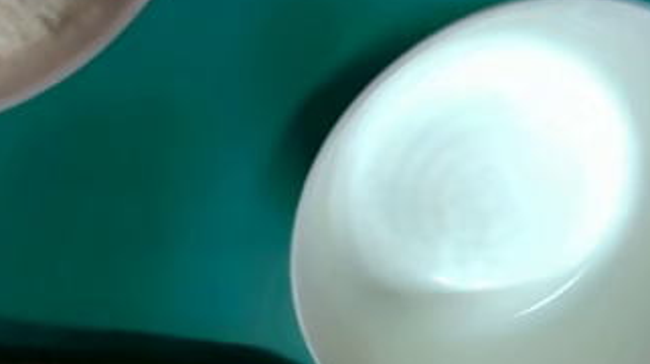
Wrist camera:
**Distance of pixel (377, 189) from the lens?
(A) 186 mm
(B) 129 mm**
A

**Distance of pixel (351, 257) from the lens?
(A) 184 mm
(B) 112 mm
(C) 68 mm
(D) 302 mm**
A

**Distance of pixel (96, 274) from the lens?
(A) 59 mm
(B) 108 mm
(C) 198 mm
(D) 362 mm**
C

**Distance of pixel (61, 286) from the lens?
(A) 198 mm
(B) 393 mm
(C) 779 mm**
A

